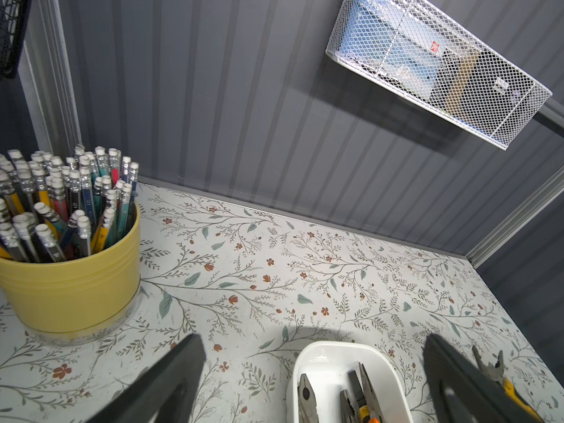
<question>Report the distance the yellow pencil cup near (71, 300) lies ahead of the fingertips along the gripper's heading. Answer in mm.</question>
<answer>approx. 106 millimeters</answer>
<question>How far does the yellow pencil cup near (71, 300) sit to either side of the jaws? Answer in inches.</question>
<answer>9.2 inches left</answer>
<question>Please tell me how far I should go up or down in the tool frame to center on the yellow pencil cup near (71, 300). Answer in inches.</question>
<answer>3.4 inches down</answer>
